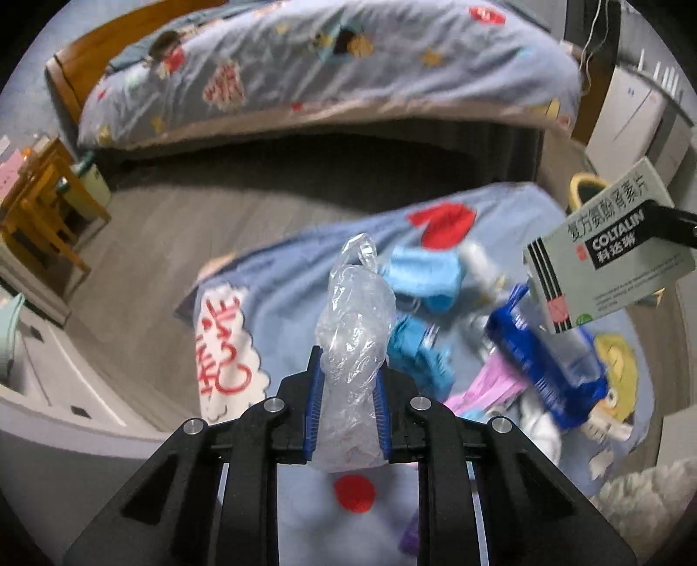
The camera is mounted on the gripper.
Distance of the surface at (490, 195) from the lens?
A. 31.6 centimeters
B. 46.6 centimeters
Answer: A.
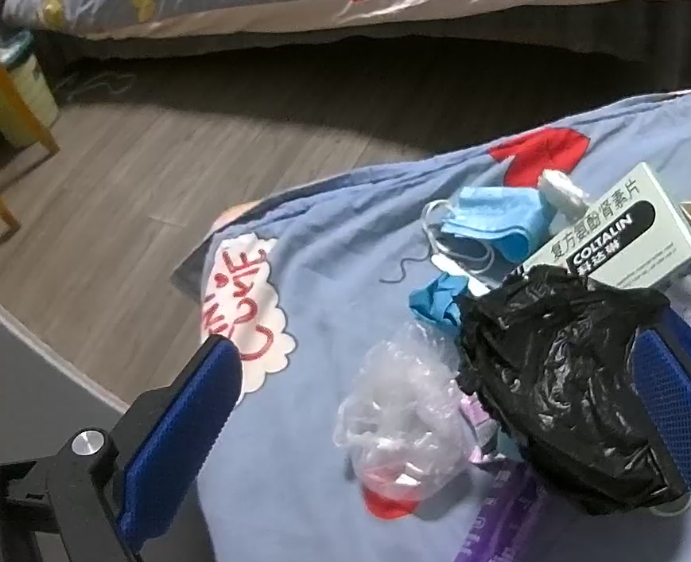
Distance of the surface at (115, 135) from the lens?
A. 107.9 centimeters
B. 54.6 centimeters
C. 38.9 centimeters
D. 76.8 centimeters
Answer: A.
